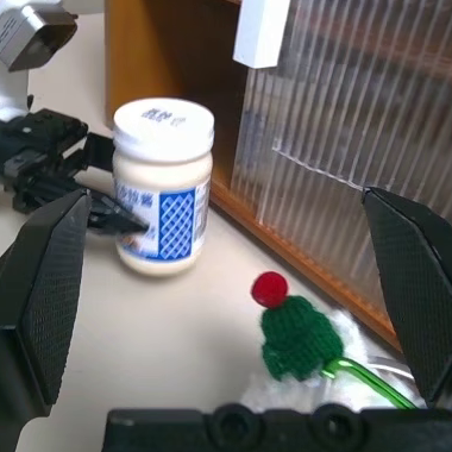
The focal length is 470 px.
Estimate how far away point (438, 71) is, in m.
0.205
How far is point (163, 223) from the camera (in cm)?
26.8
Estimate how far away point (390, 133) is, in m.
0.231
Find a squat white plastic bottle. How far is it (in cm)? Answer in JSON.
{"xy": [163, 136], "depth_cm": 24.6}
